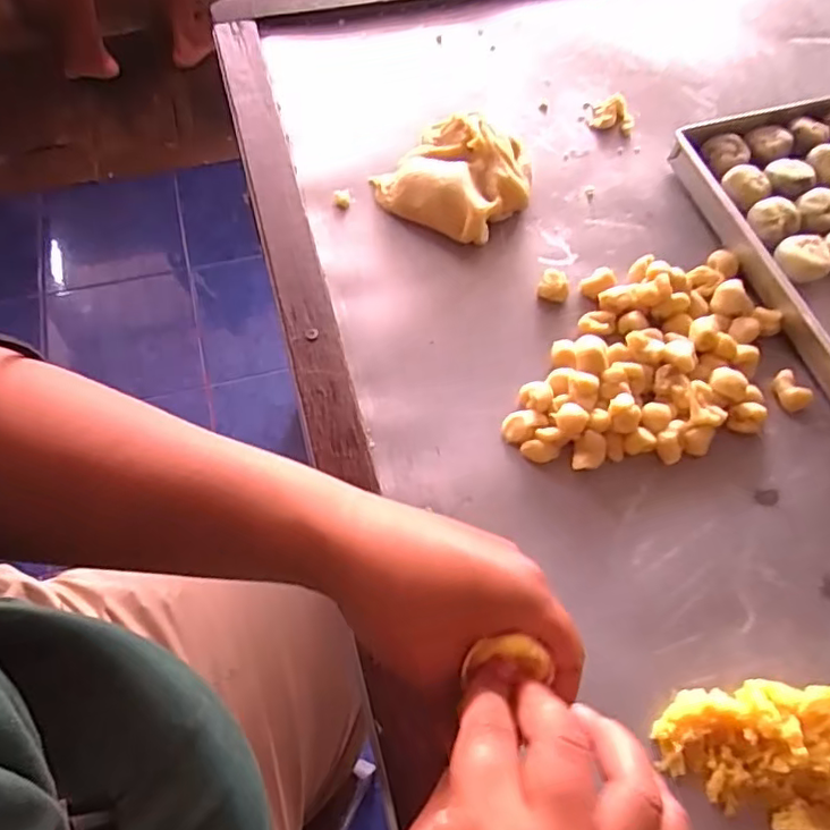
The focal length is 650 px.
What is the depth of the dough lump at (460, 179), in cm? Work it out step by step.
Edge pixels: (410, 222), (510, 135)
Real span ≈ 10.9 cm
Span in the image = √((510 - 410)² + (222 - 135)²) = 133 px
Depth = focal length · real span / span in the image = 650 · 10.9 / 133 = 53.3 cm
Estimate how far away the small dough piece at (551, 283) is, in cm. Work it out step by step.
Edge pixels: (552, 268), (552, 303)
Real span ≈ 2.7 cm
Span in the image = 303 - 268 = 35 px
Depth = focal length · real span / span in the image = 650 · 2.7 / 35 = 50.1 cm
